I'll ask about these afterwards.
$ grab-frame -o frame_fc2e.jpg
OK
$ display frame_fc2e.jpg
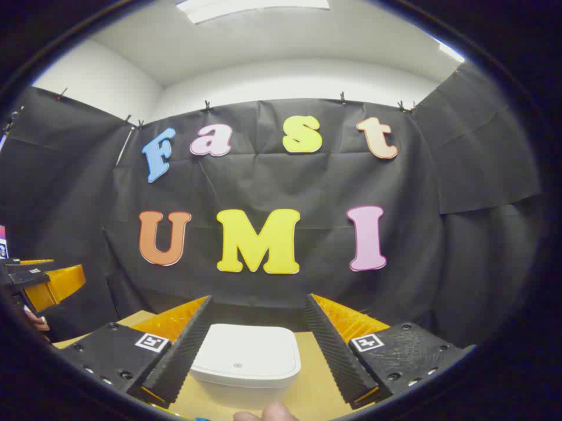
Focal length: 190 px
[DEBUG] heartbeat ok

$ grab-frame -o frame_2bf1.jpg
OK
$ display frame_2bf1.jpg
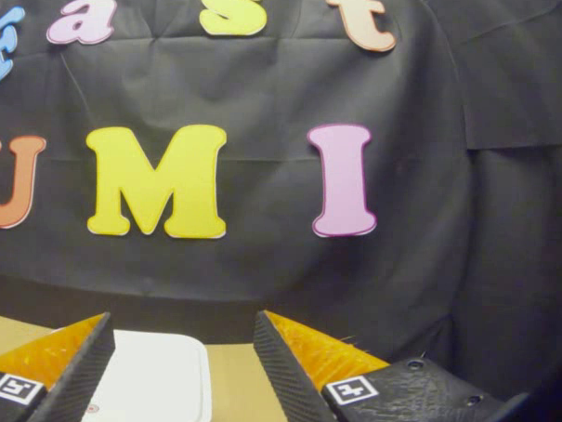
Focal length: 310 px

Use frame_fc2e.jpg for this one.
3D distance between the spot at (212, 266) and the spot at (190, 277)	5.0 inches
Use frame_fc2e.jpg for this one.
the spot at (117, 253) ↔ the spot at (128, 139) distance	32.4 inches
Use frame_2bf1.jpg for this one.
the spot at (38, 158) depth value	22.1 inches
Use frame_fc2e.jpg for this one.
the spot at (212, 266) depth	28.2 inches
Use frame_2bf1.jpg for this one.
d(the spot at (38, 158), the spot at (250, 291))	26.8 inches
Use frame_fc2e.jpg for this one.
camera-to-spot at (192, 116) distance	35.8 inches
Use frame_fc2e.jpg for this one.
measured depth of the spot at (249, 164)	32.7 inches
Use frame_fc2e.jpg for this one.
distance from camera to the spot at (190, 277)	27.6 inches
